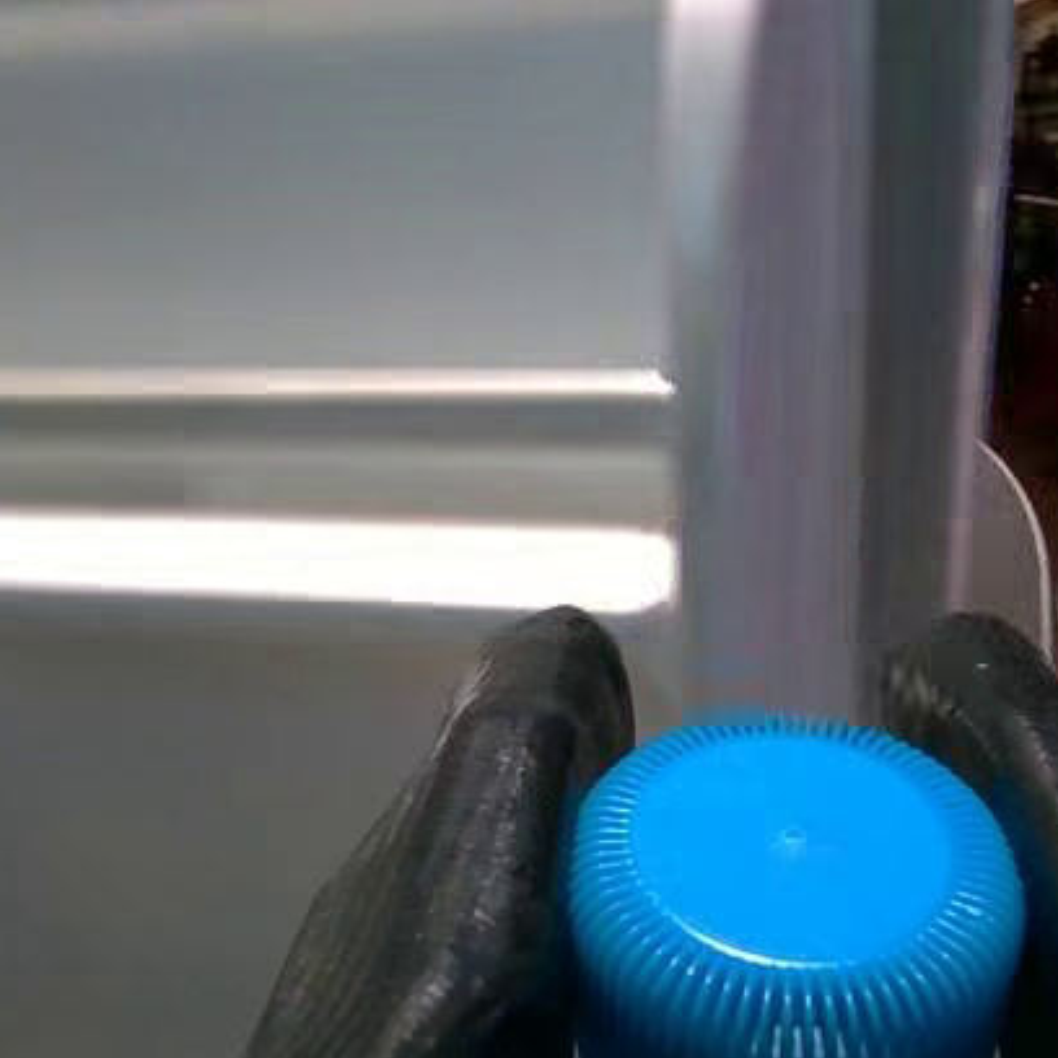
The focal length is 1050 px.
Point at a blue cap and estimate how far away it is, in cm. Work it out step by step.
Pixel: (794, 898)
Endpoints: (576, 959), (1015, 959)
Apparent size = 1015 − 576 = 439 px
True size ≈ 2.7 cm
Distance = focal length × true size ÷ apparent size = 1050 × 2.7 ÷ 439 = 6.5 cm
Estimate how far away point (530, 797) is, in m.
0.069
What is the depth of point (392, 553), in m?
0.234
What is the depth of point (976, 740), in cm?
7.8
